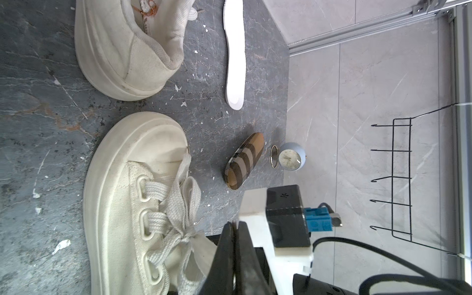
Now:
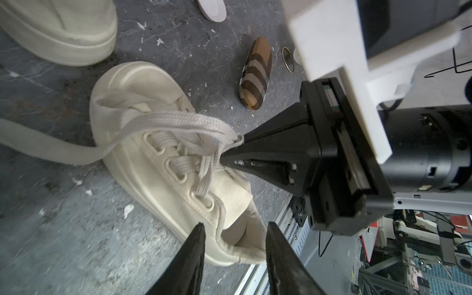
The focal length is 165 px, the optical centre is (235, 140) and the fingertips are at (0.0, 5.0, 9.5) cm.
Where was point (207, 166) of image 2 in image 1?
[175, 239]
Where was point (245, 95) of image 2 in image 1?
[229, 173]
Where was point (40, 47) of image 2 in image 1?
[94, 77]
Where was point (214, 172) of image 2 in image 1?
[177, 247]
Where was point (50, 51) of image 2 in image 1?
[100, 83]
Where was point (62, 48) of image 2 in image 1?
[111, 86]
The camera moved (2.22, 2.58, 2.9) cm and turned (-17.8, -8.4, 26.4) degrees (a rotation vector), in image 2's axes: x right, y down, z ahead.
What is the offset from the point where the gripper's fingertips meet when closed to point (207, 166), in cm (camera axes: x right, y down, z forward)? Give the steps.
Match in image 1: (175, 239)
Lens distortion: small, but non-square pixels can throw off triangulation
Estimated depth ≈ 13.4 cm
Right of the camera ≈ -2.3 cm
Down from the camera ≈ 1.9 cm
From the fingertips = (right, down, depth) − fingertips = (-2.3, 1.9, 13.4) − (0.0, 5.0, 9.5) = (-2.3, -3.1, 3.9) cm
Between the fingers? no
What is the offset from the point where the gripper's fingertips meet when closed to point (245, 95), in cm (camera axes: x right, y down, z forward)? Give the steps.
Match in image 1: (229, 173)
Lens distortion: small, but non-square pixels can throw off triangulation
Estimated depth ≈ 29.7 cm
Right of the camera ≈ 1.8 cm
Down from the camera ≈ -7.7 cm
From the fingertips = (right, down, depth) − fingertips = (1.8, -7.7, 29.7) − (0.0, 5.0, 9.5) = (1.8, -12.7, 20.2) cm
Between the fingers? no
